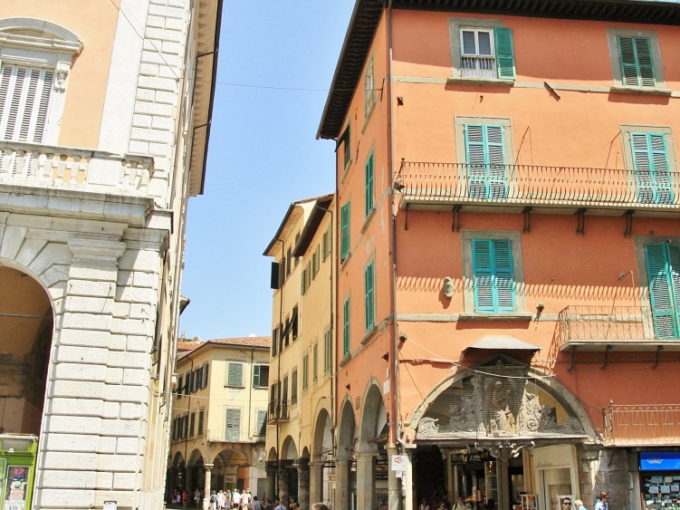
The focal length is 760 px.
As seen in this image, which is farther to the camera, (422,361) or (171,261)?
(171,261)

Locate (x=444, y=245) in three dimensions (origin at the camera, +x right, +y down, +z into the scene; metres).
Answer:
(2.62, -0.23, 18.92)

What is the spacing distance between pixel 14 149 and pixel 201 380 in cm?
4352

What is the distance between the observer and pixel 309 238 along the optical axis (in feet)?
114

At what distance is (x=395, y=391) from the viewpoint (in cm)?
1792

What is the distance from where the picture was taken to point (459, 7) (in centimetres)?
2080

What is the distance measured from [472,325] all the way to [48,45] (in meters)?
11.1

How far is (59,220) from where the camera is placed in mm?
13760

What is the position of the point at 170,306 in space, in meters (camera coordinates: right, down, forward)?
(-6.58, 2.01, 29.90)

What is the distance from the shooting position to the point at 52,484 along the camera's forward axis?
491 inches

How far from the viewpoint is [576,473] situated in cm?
1782

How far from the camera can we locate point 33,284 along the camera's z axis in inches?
642

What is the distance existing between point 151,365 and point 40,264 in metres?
2.81

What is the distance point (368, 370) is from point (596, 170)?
8228 mm

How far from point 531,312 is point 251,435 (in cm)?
3743

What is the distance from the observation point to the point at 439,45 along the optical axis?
67.6 ft

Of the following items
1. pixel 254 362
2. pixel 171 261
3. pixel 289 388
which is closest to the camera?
pixel 171 261

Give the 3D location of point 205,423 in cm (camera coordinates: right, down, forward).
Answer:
(-917, 1156, 5261)

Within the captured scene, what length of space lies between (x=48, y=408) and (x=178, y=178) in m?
10.5

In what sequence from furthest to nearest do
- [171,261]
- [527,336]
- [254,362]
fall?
[254,362], [171,261], [527,336]

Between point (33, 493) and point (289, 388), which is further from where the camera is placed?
point (289, 388)

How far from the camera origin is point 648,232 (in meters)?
19.4

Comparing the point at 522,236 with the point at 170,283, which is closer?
the point at 522,236
